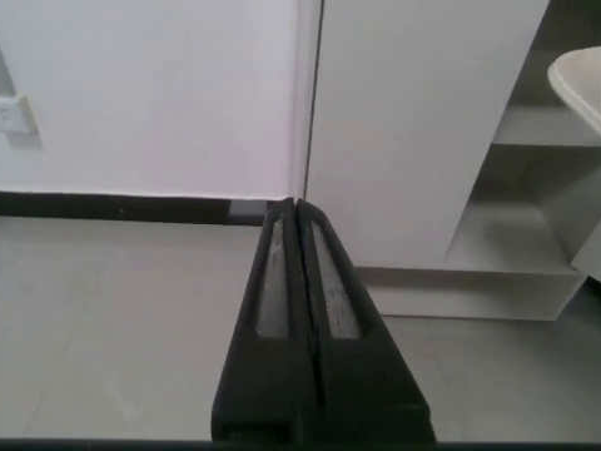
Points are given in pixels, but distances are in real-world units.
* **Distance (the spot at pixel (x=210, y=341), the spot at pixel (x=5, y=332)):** 14.0 in.
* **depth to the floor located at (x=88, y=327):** 26.6 in.
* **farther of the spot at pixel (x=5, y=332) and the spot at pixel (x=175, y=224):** The spot at pixel (x=175, y=224).
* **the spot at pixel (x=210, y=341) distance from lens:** 26.9 in.
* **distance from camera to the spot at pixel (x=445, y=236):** 24.9 in.
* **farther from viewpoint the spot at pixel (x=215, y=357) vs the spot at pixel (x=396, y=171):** The spot at pixel (x=215, y=357).
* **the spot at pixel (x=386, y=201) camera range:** 23.0 in.
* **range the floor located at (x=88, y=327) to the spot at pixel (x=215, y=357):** 9.2 in.
